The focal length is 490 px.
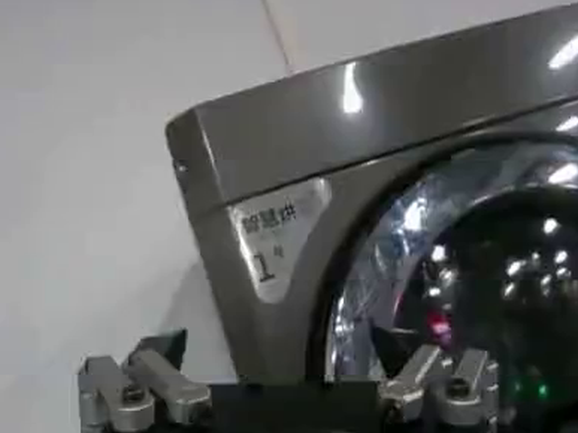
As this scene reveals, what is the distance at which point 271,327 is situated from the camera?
56.3cm

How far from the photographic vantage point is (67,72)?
150.3cm

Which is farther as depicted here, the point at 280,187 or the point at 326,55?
the point at 326,55

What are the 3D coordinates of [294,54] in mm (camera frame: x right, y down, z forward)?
(17, -520, 1598)

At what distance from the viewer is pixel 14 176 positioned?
1.388 metres

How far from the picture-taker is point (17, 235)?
4.397ft

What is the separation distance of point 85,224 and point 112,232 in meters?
0.080

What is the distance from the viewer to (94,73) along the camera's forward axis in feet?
4.953

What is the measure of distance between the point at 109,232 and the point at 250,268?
0.920 metres

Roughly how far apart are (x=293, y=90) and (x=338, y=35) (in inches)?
43.29

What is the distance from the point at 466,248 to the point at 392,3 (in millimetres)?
1316

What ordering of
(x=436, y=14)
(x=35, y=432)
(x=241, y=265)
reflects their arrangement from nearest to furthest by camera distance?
(x=241, y=265)
(x=35, y=432)
(x=436, y=14)

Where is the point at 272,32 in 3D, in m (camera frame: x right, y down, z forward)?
(-0.056, -0.600, 1.616)

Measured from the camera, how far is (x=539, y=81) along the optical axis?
0.677 metres

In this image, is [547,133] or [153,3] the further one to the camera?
[153,3]

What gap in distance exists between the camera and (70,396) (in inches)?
48.56

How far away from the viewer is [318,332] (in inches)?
22.17

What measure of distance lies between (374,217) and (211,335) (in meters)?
0.847

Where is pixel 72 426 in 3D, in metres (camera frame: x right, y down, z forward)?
(-0.553, 0.536, 1.213)

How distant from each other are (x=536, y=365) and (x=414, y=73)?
1.274 feet

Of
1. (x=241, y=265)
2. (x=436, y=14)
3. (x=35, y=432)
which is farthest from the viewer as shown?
(x=436, y=14)

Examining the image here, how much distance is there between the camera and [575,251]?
62.8 centimetres
